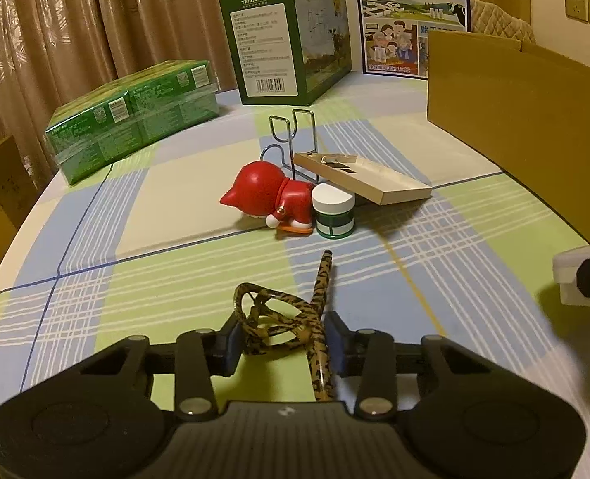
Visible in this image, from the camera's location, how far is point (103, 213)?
29.3 cm

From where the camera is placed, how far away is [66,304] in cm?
20.0

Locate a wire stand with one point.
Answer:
[294, 141]

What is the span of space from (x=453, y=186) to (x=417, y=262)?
10.9 cm

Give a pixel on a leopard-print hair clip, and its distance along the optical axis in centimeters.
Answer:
(289, 323), 14.2 centimeters

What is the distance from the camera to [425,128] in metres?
0.352

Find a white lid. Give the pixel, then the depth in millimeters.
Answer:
(333,196), 212 millimeters

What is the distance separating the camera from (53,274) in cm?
23.0

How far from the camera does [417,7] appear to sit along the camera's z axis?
42.5 centimetres

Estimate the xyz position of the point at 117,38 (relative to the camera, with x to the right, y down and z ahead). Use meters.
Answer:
(-0.719, -0.831, 0.911)

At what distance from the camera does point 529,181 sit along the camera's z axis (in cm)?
23.6

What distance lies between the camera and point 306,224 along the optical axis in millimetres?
229

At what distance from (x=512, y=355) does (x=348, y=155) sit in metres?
0.246

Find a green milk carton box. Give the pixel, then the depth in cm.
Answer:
(286,42), 37.9 cm

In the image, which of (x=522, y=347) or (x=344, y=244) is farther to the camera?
(x=344, y=244)

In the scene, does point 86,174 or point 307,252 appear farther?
point 86,174

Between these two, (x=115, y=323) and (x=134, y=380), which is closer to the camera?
(x=134, y=380)

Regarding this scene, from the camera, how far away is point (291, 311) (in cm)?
17.3

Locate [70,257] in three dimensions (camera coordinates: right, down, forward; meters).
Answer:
(-0.220, 0.017, 0.245)

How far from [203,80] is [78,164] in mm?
221

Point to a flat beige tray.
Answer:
(360, 178)

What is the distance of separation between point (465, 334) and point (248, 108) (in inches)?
17.62

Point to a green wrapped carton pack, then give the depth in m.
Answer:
(133, 117), 0.369 m
